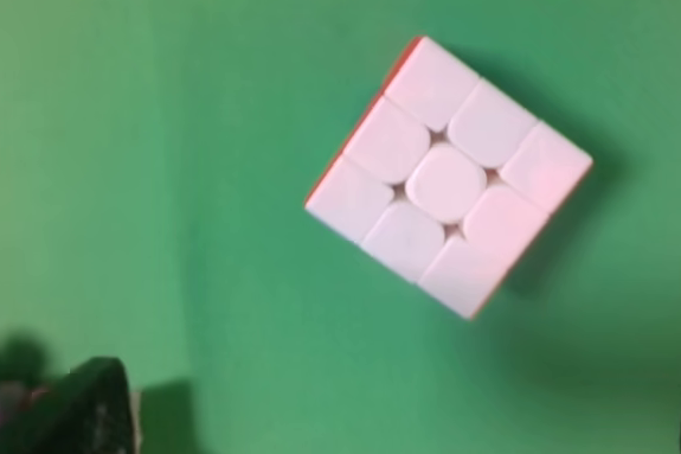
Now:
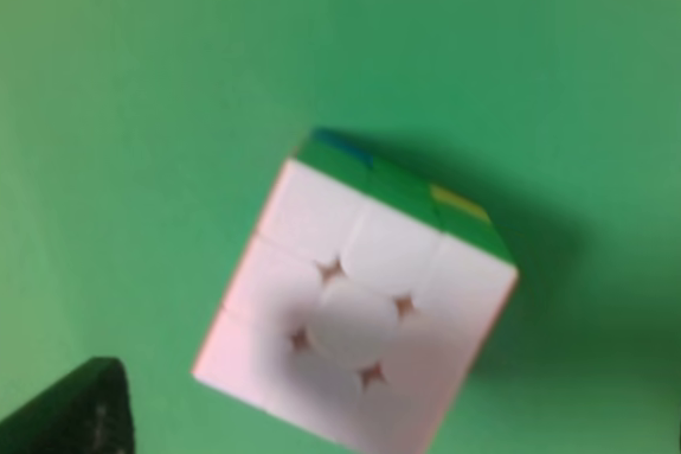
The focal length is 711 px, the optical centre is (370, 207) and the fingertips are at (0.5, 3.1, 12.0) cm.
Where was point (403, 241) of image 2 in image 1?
[504, 119]
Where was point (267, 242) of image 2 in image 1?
[390, 102]
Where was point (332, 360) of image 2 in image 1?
[423, 210]
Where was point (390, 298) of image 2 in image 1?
[482, 166]
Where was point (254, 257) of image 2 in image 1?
[377, 113]
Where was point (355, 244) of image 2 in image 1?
[462, 115]
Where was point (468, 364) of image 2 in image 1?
[531, 238]
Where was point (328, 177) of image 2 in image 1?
[452, 55]
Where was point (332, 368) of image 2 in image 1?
[421, 218]
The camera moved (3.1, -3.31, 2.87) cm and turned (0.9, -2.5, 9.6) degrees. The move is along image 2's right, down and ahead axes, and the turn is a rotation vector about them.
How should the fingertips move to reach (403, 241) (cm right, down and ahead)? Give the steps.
Match in image 1: (504, 119)
Lens distortion: small
Corrected for the turn = (504, 119) rotated by (-0.9, 2.5, -9.6) degrees = (520, 106)
Disparity in y = 106 − 241 = -135 px
Pixels from centre = 106 − 207 = -101 px
Depth = (focal length × move down − pixels from centre × move ahead) ÷ disparity = (711 × (-3.31) − (-101) × 2.87) ÷ (-135) = (-2353.41 − (-289.87)) ÷ (-135) = -2063.54 ÷ (-135) = 15.3 cm
Right of the camera = (x − centre x) × depth ÷ focal length = (403 − 370) × 15.3 ÷ 711 = 0.7 cm
Down from the camera = (y − centre y) × depth ÷ focal length = (241 − 207) × 15.3 ÷ 711 = 0.7 cm
Offset = (right, down, depth) − fingertips = (0.7, 0.7, 15.3) − (0.5, 3.1, 12.0) = (0.2, -2.4, 3.3) cm
Between the fingers? no
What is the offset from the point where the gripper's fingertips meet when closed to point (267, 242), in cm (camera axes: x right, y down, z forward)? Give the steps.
Match in image 1: (390, 102)
Lens distortion: small
Corrected for the turn = (390, 102) rotated by (-0.9, 2.5, -9.6) degrees = (404, 109)
Disparity in x = 404 − 267 = 137 px
Pixels from centre = 404 − 370 = 34 px
Depth = (focal length × move right − pixels from centre × move ahead) ÷ disparity = (711 × 3.1 − 34 × 2.87) ÷ 137 = (2204.1 − 97.58) ÷ 137 = 2106.52 ÷ 137 = 15.4 cm
Right of the camera = (x − centre x) × depth ÷ focal length = (267 − 370) × 15.4 ÷ 711 = -2.2 cm
Down from the camera = (y − centre y) × depth ÷ focal length = (242 − 207) × 15.4 ÷ 711 = 0.8 cm
Offset = (right, down, depth) − fingertips = (-2.2, 0.8, 15.4) − (0.5, 3.1, 12.0) = (-2.7, -2.3, 3.4) cm
Between the fingers? no
